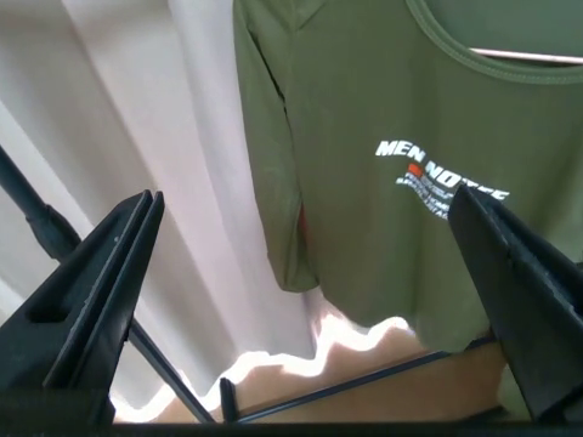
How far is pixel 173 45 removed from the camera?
47.4 cm

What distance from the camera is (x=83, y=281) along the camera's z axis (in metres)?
0.107

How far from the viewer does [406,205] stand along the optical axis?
1.611 feet

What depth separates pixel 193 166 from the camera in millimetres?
615

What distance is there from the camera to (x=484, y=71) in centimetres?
33.2

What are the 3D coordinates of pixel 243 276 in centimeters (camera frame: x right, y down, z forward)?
(-9.9, 11.8, 81.6)

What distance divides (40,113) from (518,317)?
509 mm

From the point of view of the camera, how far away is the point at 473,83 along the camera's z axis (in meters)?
0.343

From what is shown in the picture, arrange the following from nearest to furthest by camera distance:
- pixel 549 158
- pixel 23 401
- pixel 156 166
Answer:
pixel 23 401, pixel 549 158, pixel 156 166

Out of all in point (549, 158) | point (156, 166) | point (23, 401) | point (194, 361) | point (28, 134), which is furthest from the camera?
point (194, 361)

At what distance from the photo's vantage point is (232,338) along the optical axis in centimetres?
103.1

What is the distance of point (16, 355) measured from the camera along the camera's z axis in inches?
3.38

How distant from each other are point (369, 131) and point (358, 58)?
0.266 ft

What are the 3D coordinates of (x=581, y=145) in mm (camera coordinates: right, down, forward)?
(237, -60, 331)

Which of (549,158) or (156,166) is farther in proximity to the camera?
(156,166)

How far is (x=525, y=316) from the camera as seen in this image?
11.6 cm

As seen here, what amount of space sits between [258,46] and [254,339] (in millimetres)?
784

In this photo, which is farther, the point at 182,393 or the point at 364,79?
the point at 182,393

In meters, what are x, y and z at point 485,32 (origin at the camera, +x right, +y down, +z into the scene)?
(0.154, -0.148, 0.319)

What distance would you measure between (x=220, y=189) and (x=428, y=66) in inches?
14.74

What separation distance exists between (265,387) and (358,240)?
0.679 metres

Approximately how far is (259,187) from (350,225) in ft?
0.456
